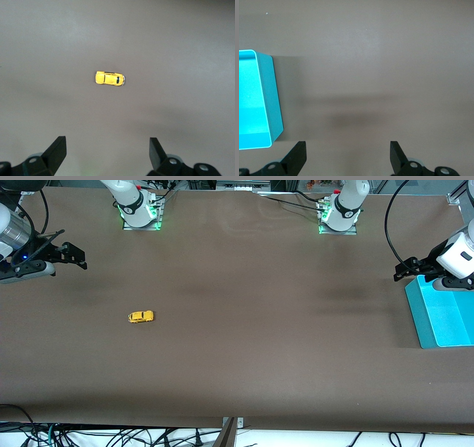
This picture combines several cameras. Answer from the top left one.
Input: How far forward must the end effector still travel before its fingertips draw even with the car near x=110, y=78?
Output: 36.2 centimeters.
